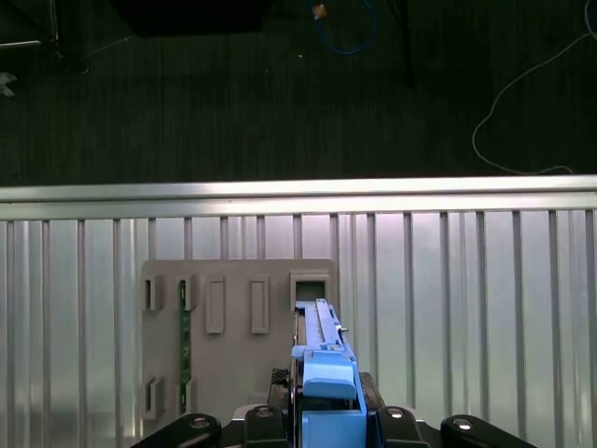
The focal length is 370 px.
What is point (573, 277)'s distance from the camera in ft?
1.310

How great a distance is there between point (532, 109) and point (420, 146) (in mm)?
401

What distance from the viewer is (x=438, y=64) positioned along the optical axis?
122.4cm

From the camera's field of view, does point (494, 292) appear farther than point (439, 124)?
No

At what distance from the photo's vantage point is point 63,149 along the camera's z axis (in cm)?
122.1

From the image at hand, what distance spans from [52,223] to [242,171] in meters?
0.844

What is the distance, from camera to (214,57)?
1.225 metres

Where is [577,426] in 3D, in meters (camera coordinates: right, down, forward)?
(0.303, 0.214, 0.397)

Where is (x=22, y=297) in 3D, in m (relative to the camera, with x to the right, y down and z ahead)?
(-0.301, 0.075, 0.398)

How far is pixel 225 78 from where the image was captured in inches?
48.17

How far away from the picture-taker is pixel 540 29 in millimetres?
1234

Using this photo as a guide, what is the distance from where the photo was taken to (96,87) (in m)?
1.225

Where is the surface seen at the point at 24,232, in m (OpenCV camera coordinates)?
(-0.300, 0.005, 0.399)

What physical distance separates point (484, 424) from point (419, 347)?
31.5cm

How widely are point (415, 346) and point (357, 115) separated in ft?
3.168

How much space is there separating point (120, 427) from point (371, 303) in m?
0.305

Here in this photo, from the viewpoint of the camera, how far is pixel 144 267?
0.392m

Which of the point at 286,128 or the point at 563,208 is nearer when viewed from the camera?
the point at 563,208

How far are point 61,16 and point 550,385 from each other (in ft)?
5.304

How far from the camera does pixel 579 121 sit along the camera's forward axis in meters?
1.227
